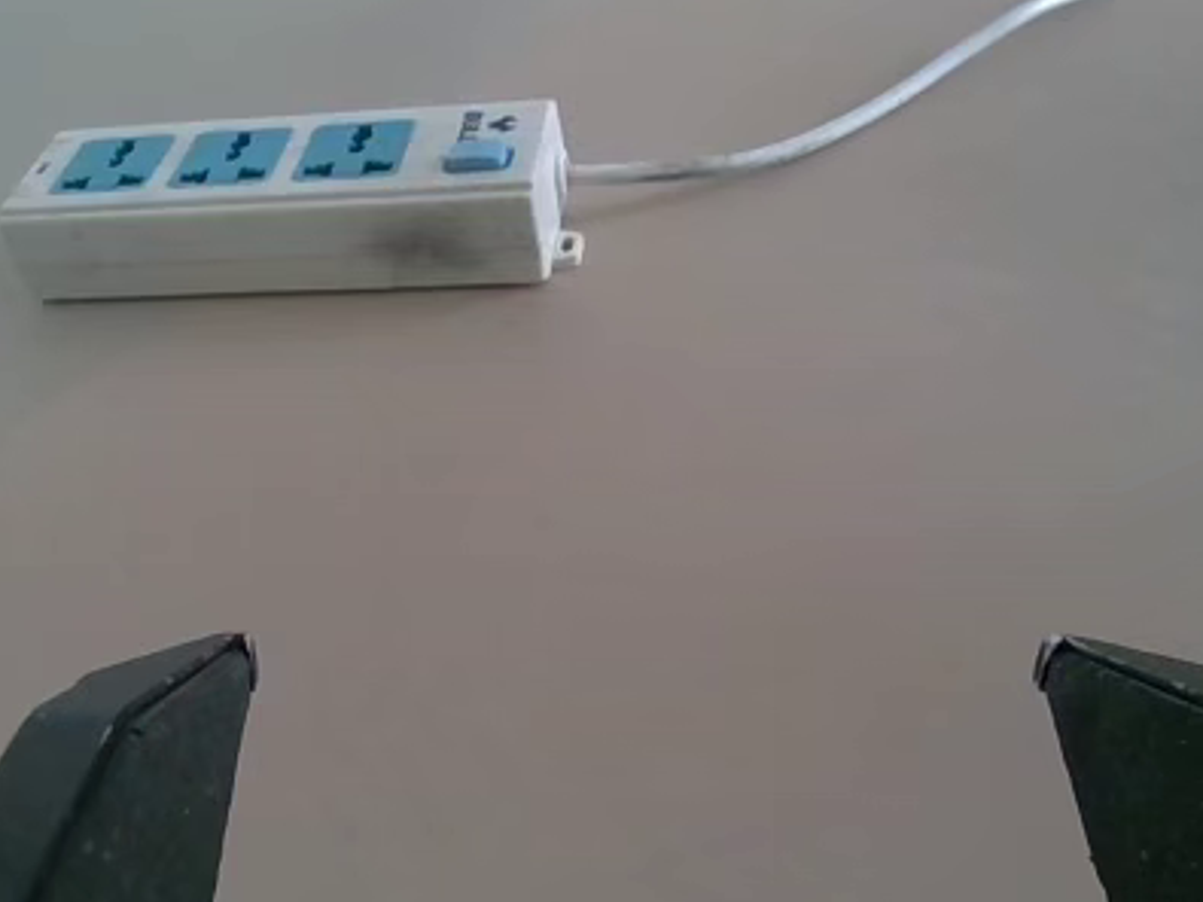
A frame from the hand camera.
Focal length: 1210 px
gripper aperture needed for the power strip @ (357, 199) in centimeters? 5.8 cm
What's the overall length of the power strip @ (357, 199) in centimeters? 18.2 cm
